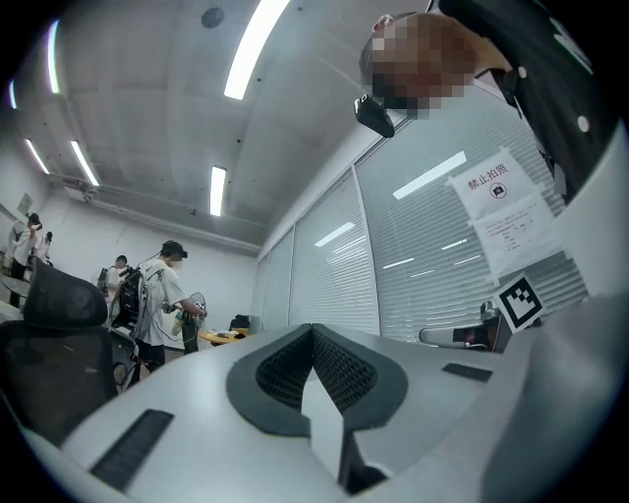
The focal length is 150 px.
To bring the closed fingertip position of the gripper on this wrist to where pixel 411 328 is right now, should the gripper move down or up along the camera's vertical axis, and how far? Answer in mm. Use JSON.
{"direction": "down", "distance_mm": 292}

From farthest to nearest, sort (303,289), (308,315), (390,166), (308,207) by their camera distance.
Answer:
(308,207)
(303,289)
(308,315)
(390,166)

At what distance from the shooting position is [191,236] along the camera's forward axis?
10.176ft

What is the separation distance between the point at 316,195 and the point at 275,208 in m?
1.98

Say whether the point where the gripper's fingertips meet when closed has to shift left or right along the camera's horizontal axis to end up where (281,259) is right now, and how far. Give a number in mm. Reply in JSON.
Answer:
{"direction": "left", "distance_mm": 472}

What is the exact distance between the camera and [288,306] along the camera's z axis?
1.61 m

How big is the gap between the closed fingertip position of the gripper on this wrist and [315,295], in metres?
1.14

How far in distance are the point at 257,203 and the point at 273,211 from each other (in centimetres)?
42.0

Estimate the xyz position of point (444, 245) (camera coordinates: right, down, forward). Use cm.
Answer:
(54.5, -2.1, 49.6)

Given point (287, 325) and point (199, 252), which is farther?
point (199, 252)

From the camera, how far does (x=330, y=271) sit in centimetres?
110.9

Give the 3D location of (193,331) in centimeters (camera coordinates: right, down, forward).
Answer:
(-119.8, 81.6, 112.8)

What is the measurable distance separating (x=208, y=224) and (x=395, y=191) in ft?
13.25

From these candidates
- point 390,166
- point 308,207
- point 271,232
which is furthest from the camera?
point 271,232

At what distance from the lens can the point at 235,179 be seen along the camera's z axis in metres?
2.61

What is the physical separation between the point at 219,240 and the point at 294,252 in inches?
92.93

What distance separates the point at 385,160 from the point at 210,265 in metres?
3.97

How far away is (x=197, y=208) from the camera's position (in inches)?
97.91

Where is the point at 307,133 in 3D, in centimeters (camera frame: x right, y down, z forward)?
(-8.9, -172.8, 185.1)

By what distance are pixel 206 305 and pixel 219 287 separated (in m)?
0.53

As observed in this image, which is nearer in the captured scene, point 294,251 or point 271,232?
point 294,251

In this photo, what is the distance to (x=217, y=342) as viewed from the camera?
1652 mm

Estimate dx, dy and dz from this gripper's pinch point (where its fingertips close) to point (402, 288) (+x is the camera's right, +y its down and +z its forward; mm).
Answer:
(411, 127, 514)

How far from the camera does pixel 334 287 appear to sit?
1.03 metres

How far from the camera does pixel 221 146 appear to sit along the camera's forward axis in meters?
2.02

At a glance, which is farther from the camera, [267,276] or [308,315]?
[267,276]

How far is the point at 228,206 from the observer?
3.33 meters
